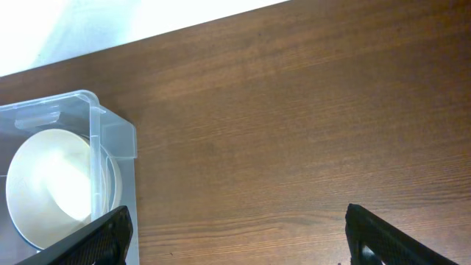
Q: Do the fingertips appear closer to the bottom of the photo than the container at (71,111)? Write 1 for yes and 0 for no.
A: 1
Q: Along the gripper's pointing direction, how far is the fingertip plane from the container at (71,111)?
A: 30.0 cm
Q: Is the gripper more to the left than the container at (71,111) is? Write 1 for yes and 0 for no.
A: 0
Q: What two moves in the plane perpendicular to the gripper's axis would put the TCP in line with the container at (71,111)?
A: 27.3 cm left, then 6.2 cm down
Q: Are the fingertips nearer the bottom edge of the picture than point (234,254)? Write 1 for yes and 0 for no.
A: 0
